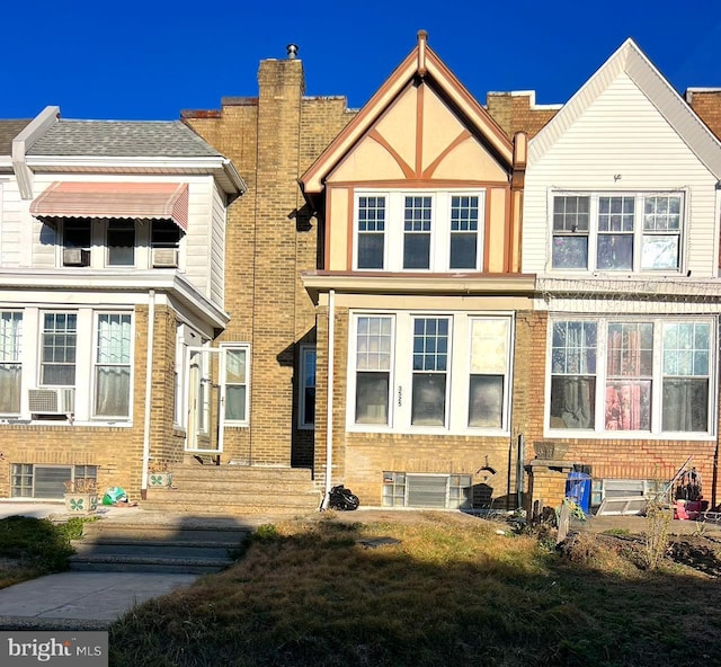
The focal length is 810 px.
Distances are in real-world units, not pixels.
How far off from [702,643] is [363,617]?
9.19 feet

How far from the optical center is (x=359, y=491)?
574 inches

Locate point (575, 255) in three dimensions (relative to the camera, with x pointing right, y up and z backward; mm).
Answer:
(3937, 1436, -14930)

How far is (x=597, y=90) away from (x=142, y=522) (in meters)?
11.0

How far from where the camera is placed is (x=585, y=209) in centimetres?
1502

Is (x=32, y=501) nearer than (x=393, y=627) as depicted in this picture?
No

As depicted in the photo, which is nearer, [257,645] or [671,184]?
[257,645]

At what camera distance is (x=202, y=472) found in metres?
14.3

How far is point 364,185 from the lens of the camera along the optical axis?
15242 mm

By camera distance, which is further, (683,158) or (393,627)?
(683,158)

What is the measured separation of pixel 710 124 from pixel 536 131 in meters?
3.53

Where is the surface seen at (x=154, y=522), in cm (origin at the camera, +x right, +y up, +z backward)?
(-284, -261, -1126)

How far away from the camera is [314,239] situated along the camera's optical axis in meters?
17.8

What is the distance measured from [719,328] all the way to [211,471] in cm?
930

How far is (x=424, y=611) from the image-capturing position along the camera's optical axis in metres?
7.14

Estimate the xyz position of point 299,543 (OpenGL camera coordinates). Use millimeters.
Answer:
(-763, -2612, -10117)

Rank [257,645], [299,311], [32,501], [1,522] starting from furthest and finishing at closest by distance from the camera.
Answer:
[299,311]
[32,501]
[1,522]
[257,645]

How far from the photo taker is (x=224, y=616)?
6.93 m

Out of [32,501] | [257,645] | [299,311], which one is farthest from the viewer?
[299,311]

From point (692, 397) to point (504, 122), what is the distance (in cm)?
694

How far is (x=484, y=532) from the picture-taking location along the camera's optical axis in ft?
35.6

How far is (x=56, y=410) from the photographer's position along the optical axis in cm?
1438

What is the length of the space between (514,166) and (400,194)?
6.99ft
